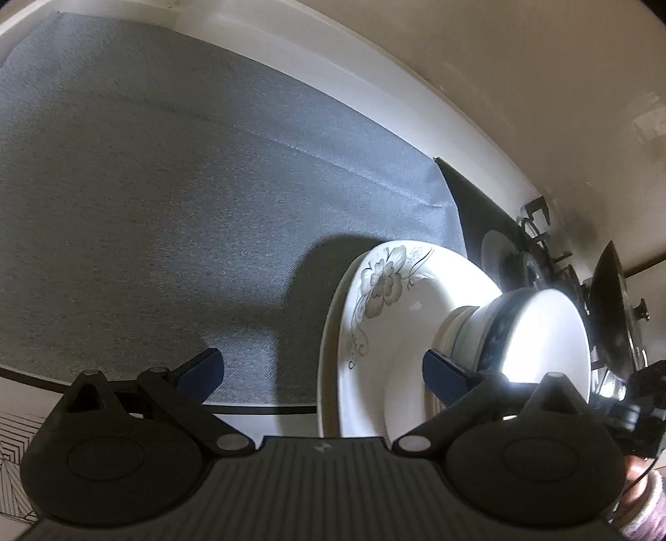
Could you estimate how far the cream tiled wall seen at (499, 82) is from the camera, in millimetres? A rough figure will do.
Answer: 310 millimetres
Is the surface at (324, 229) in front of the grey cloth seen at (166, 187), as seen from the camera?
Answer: No
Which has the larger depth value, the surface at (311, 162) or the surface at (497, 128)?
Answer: The surface at (497, 128)
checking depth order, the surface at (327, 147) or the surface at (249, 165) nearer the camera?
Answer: The surface at (249, 165)
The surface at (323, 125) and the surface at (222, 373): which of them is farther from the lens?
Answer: The surface at (323, 125)
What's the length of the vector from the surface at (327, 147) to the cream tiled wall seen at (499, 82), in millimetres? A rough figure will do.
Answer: 286 millimetres
